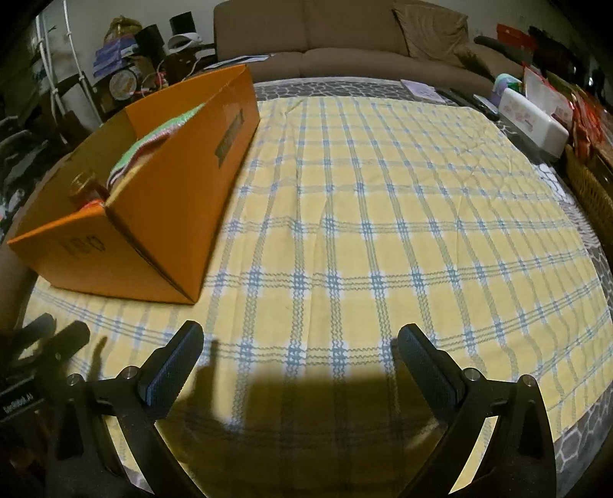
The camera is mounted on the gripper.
What's the range from the camera to the spot at pixel (x=164, y=292)? Reply in plain English.
Answer:
Looking through the camera, the spot at pixel (x=164, y=292) is about 13.0 cm away.
If I'm looking through this camera, how far away is the spot at pixel (x=396, y=321)? Reply in plain English.
Answer:
The distance from the camera to the spot at pixel (x=396, y=321) comes out to 13.0 cm.
what is distance of the spot at pixel (x=310, y=281) to the camera
Reply in plain English.
Answer:
The depth of the spot at pixel (x=310, y=281) is 14.9 cm.
How far away from the viewer does the spot at pixel (x=399, y=183) sit? Reply in plain English.
Answer:
The spot at pixel (x=399, y=183) has a depth from the camera of 20.1 cm.
